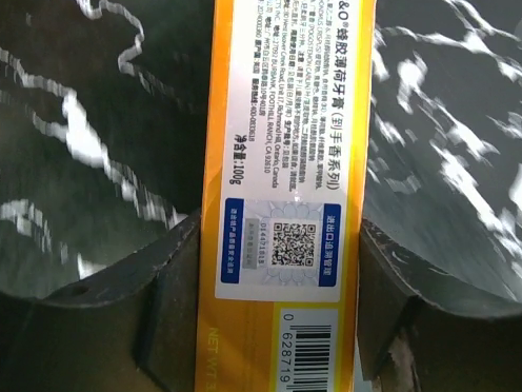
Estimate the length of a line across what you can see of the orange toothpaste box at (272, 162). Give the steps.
Real size: about 4.5 cm
Endpoints: (206, 158), (364, 168)
Size in the image = sqrt((364 - 206)^2 + (168 - 158)^2) = 158 px
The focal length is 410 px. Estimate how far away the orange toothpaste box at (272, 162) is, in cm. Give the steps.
Depth = focal length * real size / size in the image = 410 * 4.5 / 158 = 11.7 cm
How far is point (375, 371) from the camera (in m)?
0.092
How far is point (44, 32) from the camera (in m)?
0.153
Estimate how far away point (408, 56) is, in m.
0.178
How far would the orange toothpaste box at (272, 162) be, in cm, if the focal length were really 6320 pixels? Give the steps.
Depth = focal length * real size / size in the image = 6320 * 4.5 / 158 = 180.0 cm
